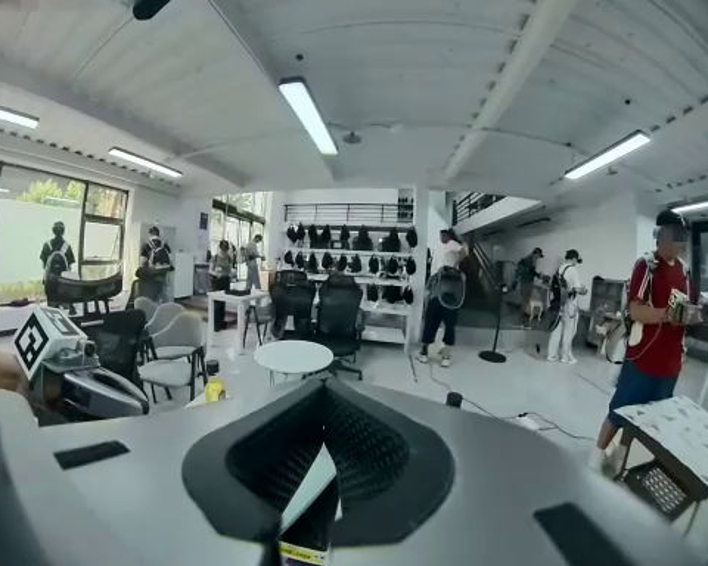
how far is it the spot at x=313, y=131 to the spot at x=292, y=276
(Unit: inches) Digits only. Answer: 58.6
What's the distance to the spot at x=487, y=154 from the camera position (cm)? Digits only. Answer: 266.9
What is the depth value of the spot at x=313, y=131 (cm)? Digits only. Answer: 188.7
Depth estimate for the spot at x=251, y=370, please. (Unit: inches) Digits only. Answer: 91.0
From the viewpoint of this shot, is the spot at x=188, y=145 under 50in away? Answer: No
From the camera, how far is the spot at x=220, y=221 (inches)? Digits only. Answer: 205.9
